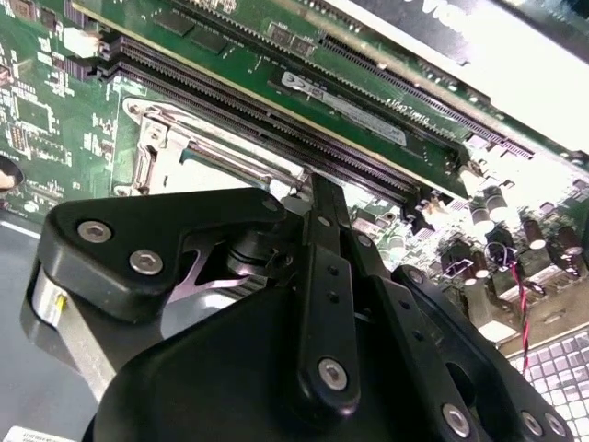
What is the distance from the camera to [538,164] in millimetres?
146

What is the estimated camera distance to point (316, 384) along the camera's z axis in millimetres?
61

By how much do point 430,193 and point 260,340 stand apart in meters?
0.106

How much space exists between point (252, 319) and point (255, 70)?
7.9 centimetres

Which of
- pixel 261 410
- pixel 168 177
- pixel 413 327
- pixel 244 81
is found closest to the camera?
pixel 261 410

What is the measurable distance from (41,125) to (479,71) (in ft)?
0.627

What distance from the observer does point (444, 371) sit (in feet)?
0.257

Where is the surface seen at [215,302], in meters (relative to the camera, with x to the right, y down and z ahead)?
(-0.054, 0.059, 0.255)

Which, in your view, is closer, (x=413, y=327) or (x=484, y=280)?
(x=413, y=327)

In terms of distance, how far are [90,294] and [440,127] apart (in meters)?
0.130

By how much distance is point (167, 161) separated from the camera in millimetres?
167

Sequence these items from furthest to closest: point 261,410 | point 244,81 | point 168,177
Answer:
1. point 168,177
2. point 244,81
3. point 261,410

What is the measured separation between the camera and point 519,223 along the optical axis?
0.551 ft

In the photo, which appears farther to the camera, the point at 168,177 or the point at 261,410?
the point at 168,177

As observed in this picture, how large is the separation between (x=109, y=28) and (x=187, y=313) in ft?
0.591

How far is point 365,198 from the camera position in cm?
17.3

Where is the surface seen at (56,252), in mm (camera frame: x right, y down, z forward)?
(-45, 7, 69)

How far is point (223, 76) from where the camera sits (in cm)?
10.7

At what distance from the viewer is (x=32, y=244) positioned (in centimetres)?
22.3

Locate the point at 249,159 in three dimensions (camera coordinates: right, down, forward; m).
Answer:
(-0.020, -0.026, 0.165)

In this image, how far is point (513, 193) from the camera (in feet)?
0.518

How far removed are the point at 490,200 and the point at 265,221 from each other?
10.9 centimetres

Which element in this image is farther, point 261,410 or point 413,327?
point 413,327
